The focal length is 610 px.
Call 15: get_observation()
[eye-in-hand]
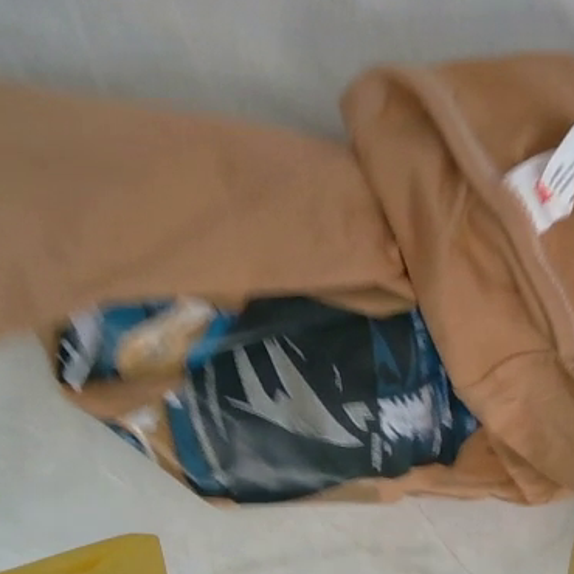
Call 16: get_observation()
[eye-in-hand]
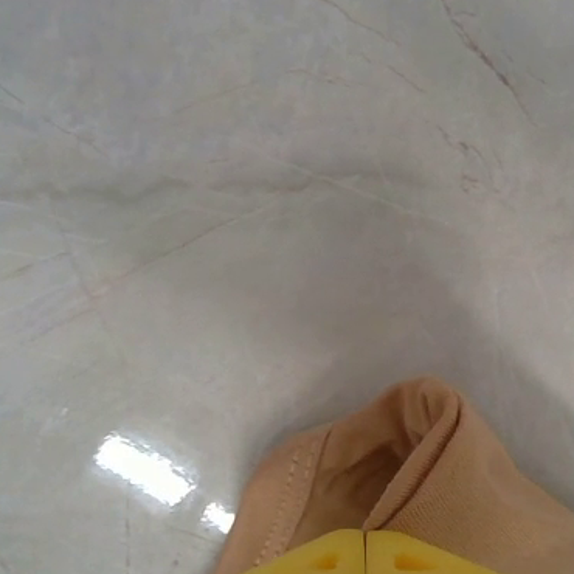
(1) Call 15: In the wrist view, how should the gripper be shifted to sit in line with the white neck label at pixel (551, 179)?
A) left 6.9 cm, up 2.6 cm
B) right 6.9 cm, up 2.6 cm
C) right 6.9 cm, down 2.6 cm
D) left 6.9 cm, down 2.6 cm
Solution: B) right 6.9 cm, up 2.6 cm
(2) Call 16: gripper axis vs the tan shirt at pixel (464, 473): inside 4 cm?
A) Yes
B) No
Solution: A) Yes
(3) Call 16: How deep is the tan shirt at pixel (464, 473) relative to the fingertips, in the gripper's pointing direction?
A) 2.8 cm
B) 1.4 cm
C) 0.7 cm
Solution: A) 2.8 cm
